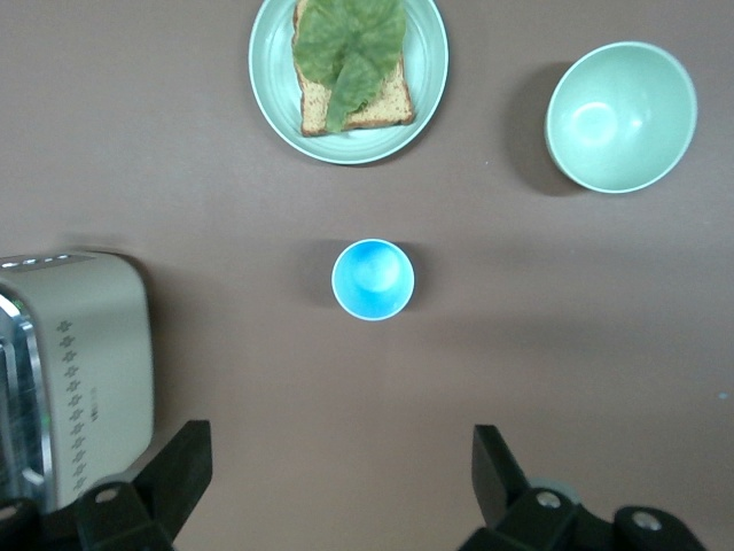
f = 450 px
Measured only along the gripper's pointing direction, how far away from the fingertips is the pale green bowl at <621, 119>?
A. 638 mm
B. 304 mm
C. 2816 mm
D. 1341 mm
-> B
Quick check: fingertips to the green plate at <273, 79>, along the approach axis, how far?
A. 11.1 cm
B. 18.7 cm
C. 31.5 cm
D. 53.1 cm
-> C
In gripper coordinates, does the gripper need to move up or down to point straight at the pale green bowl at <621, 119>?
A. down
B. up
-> B
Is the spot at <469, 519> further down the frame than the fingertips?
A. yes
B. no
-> A
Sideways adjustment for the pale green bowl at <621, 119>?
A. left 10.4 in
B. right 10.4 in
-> B
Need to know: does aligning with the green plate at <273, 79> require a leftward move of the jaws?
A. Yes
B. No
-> A
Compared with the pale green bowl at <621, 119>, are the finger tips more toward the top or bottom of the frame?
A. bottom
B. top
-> A
